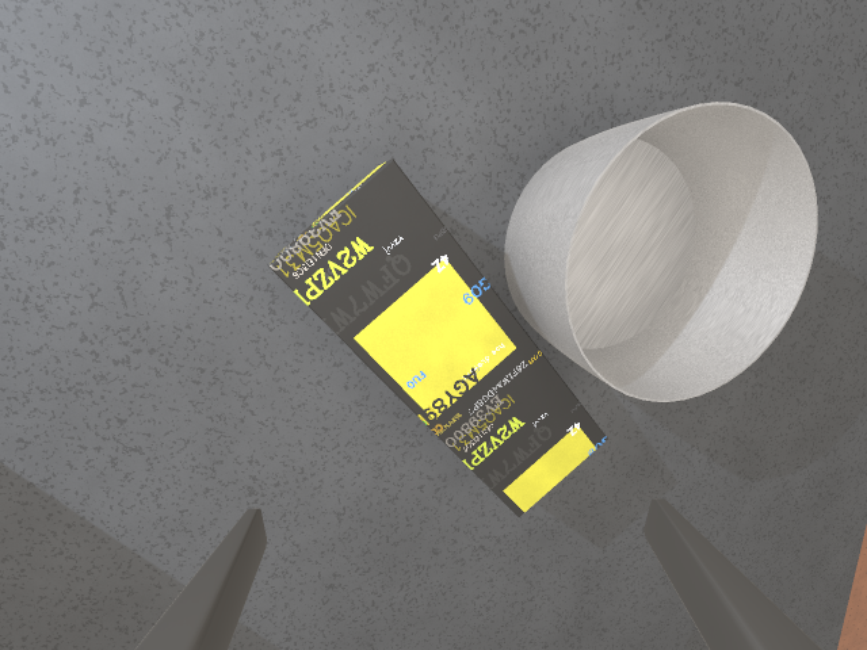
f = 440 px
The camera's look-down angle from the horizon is 69°.
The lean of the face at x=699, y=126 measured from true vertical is 2°.
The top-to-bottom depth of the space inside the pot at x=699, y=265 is 75 mm.
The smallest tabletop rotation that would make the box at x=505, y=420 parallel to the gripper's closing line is 51°.
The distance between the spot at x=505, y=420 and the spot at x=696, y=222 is 191 mm.
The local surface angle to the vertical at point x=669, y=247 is 90°.
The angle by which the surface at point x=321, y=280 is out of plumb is 90°.
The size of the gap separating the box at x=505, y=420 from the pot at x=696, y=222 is 10 mm.
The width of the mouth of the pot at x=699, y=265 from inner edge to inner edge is 145 mm.
